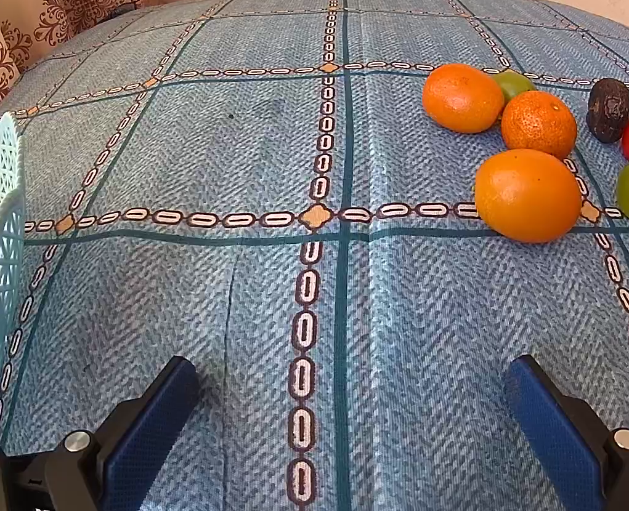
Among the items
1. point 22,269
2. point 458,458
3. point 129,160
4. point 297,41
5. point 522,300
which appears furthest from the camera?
point 297,41

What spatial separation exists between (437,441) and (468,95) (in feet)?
0.50

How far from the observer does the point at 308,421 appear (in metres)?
0.10

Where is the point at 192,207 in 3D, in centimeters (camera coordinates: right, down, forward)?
(-5.3, -2.1, 15.9)

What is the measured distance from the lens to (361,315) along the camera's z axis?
0.12m

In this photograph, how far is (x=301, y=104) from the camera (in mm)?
203

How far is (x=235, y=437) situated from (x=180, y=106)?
0.19 m

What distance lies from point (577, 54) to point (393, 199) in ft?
0.84

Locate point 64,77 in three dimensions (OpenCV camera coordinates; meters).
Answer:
(-0.245, -0.168, 0.277)

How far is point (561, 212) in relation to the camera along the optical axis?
0.12m

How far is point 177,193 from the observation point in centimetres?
16.3

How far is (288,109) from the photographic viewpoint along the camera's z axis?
7.92 inches

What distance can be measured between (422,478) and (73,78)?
1.257ft

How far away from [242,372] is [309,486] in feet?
0.14

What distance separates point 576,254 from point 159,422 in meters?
0.16

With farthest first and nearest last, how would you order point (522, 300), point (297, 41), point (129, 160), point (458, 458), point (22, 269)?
1. point (297, 41)
2. point (129, 160)
3. point (22, 269)
4. point (522, 300)
5. point (458, 458)

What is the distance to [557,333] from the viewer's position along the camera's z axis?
111 mm

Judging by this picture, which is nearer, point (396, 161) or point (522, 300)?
point (522, 300)

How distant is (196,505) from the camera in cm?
9.0

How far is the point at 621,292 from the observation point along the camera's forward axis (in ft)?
0.38

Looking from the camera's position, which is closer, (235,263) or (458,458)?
(458,458)

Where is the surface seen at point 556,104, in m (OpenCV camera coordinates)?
(0.113, -0.072, 0.142)

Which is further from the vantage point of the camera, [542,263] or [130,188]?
[130,188]
